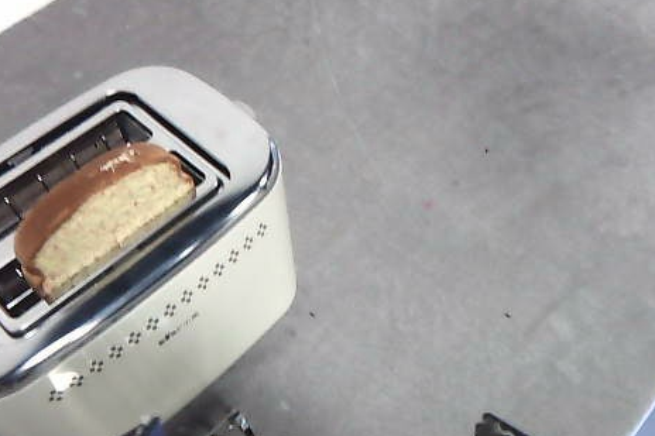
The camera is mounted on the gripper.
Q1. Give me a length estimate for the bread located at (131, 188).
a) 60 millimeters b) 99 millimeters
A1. b

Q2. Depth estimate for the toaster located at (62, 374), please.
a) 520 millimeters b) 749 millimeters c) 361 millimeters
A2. c

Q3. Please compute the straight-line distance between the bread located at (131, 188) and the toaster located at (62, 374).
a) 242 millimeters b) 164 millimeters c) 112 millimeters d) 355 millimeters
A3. c

